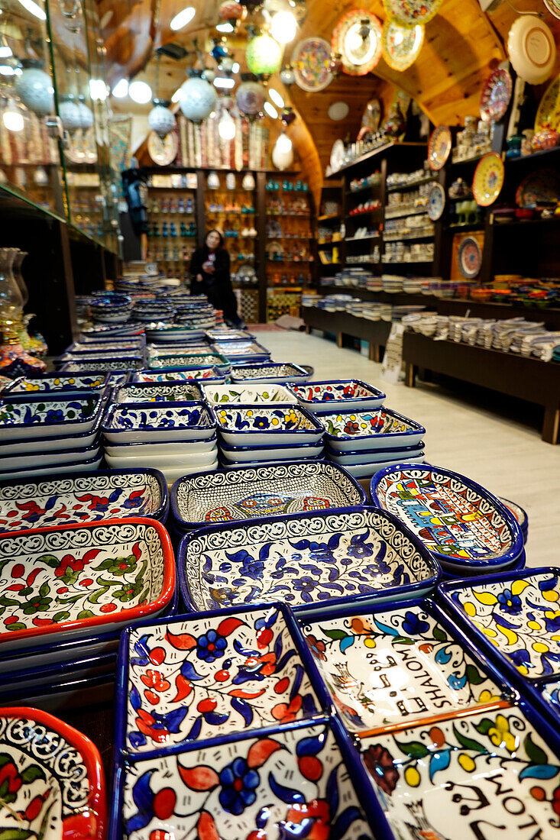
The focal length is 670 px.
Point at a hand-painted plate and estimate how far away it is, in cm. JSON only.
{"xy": [357, 43], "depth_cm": 245.9}
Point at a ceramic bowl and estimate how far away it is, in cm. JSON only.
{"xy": [304, 560], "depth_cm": 60.1}
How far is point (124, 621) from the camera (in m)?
0.462
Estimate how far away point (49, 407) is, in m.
0.897
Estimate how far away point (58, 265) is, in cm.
146.1
